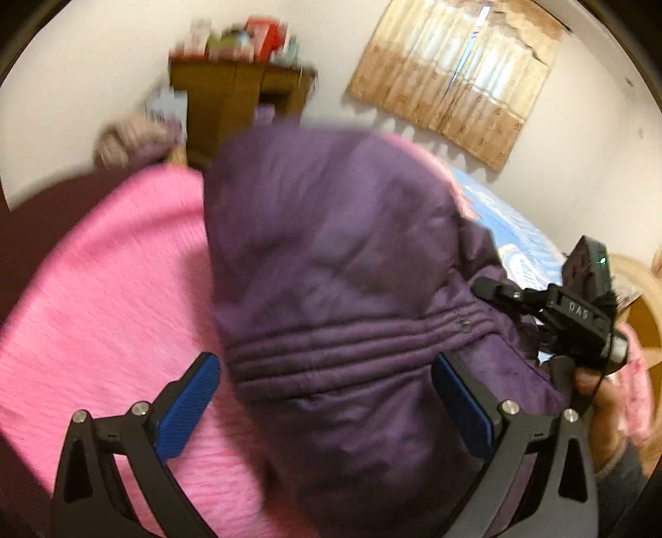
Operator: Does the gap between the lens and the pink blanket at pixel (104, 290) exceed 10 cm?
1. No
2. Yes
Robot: 2
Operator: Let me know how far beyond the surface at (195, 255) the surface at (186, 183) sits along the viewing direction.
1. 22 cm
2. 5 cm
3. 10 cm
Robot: 2
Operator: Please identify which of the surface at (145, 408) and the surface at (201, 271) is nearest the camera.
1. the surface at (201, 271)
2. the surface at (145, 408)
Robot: 2
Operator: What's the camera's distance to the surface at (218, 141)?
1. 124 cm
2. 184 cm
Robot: 1
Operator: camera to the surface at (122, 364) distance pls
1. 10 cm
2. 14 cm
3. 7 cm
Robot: 2
